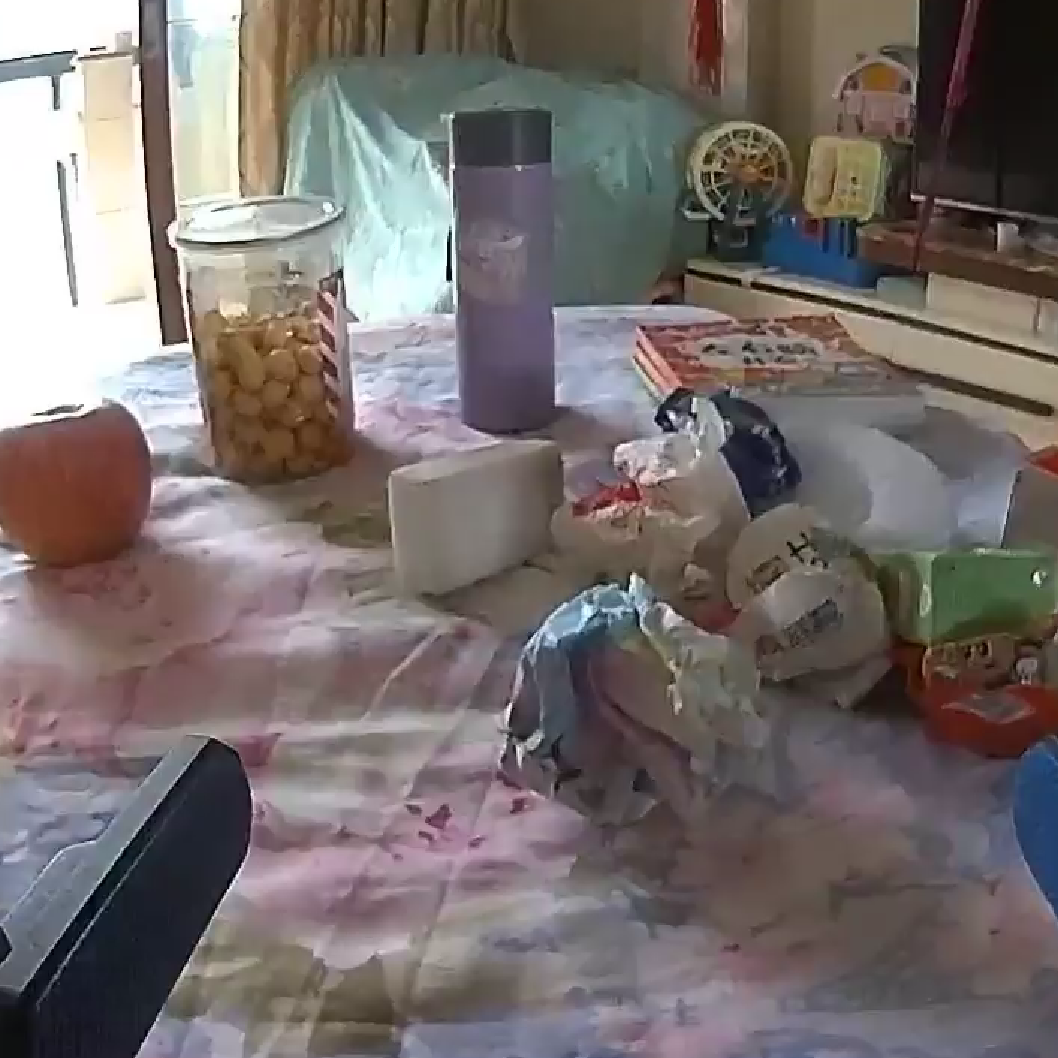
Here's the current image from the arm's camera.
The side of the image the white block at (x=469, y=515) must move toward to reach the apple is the left.
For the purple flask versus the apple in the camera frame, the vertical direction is up.
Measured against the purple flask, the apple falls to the left in the image.
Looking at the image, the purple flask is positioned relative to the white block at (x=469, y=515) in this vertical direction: up.
